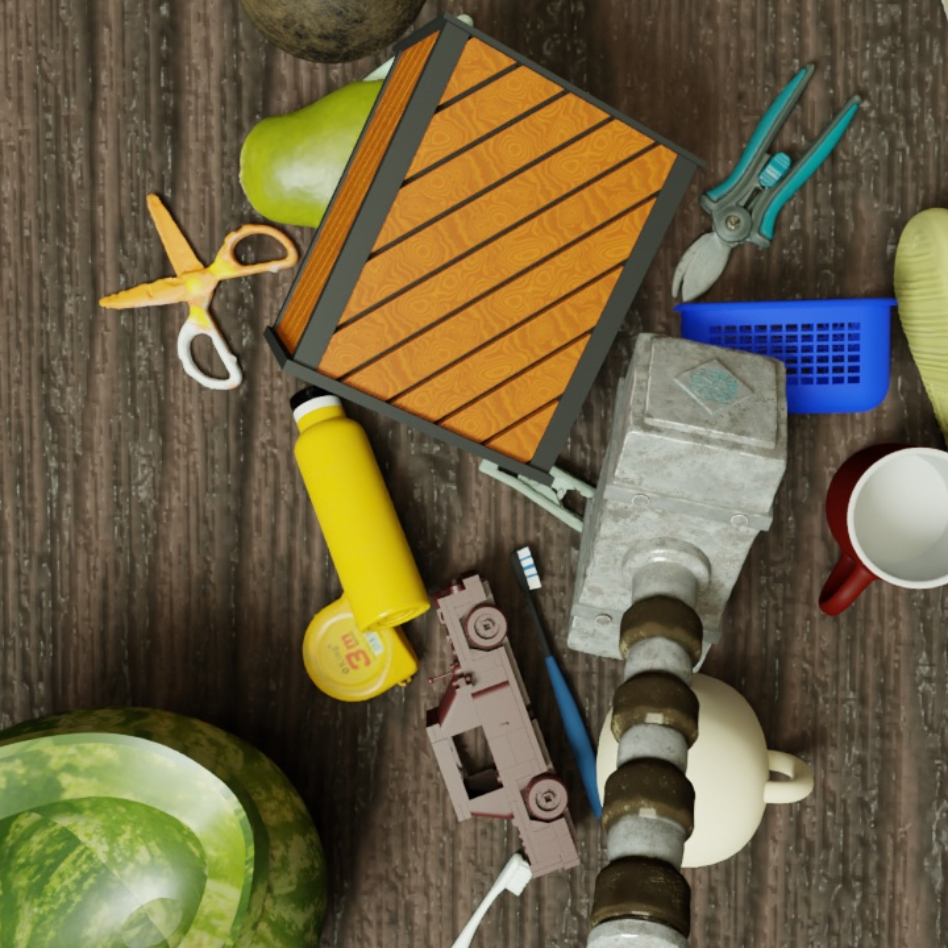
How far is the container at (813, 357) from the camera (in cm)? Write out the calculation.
Edges: (680, 333), (890, 333)
Real size across the view ≈ 11.3 cm
Size in pixels = 890 − 680 = 210 px
Focal length ≈ 1210 px
Depth = focal length × real size ÷ size in pixels = 1210 × 11.3 ÷ 210 = 65.1 cm
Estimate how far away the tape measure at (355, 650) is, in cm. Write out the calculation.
Edges: (309, 622), (411, 679)
Real size across the view ≈ 6.9 cm
Size in pixels = √((411 − 309)² + (679 − 622)²) = 117 px
Depth = focal length × real size ÷ size in pixels = 1210 × 6.9 ÷ 117 = 71.4 cm
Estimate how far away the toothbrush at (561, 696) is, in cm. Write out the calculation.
Edges: (515, 549), (600, 817)
Real size across the view ≈ 16.6 cm
Size in pixels = √((600 − 515)² + (817 − 549)²) = 281 px
Depth = focal length × real size ÷ size in pixels = 1210 × 16.6 ÷ 281 = 71.5 cm
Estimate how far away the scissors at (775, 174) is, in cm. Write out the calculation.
Edges: (811, 76), (671, 286)
Real size across the view ≈ 14.3 cm
Size in pixels = √((811 − 671)² + (286 − 76)²) = 252 px
Depth = focal length × real size ÷ size in pixels = 1210 × 14.3 ÷ 252 = 68.7 cm
